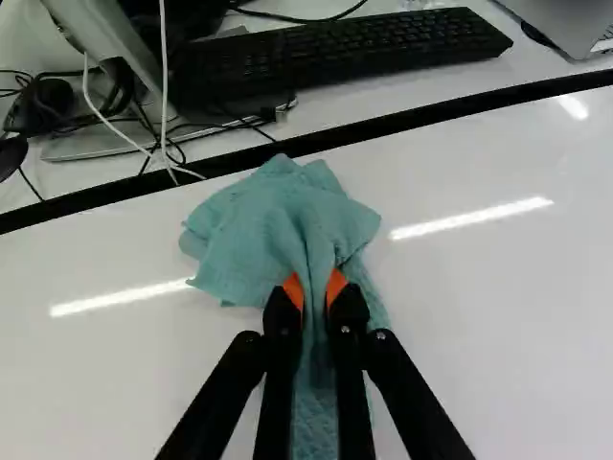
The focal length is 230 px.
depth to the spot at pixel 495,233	21.9 centimetres
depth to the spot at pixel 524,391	16.9 centimetres
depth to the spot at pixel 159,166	27.2 centimetres
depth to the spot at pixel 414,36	29.1 centimetres
